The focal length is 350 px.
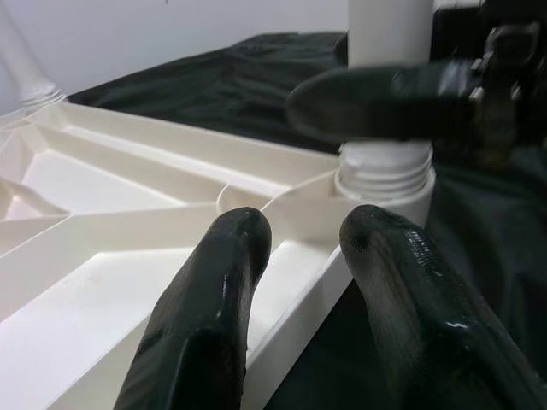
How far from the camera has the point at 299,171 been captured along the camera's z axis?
0.23m

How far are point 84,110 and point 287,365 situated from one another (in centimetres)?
36.6

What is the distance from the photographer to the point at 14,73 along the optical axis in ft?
1.32

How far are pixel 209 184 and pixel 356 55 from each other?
13.2 cm

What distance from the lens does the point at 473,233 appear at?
0.19 m

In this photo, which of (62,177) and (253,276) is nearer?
(253,276)

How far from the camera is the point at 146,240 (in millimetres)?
215

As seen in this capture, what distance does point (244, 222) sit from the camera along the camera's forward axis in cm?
8.9

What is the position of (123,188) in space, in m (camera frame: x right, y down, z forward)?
(-0.125, -0.013, 0.281)

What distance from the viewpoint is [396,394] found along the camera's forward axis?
0.214 ft

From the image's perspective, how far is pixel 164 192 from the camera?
0.26 m

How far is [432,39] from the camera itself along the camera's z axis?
0.15 meters

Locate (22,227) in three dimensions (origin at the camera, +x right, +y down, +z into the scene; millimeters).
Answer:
(-165, 16, 223)

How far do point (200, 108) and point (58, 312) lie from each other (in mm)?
275

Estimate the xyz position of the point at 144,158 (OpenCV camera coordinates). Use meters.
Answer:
(-0.106, -0.036, 0.277)

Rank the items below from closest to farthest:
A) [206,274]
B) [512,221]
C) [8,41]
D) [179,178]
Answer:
[206,274]
[512,221]
[179,178]
[8,41]

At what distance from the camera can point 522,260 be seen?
17.3 centimetres

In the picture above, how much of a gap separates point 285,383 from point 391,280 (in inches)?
3.56

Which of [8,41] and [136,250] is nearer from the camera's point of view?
[136,250]

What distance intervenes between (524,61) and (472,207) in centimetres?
11.5

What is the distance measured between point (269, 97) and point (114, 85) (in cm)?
28.6

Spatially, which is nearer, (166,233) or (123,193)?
(166,233)

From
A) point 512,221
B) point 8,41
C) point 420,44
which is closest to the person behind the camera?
point 420,44
